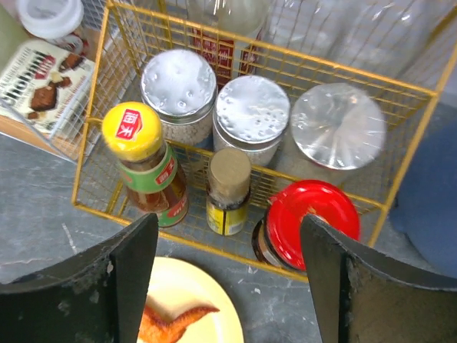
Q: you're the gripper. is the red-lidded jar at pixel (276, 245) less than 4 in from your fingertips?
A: yes
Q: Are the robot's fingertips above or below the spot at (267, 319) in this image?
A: above
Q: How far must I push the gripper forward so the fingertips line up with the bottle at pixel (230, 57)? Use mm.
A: 153 mm
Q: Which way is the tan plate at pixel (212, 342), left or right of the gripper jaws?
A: left
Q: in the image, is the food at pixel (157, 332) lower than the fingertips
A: yes
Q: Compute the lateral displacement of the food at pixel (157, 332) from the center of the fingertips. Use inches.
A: left: 3.1 in
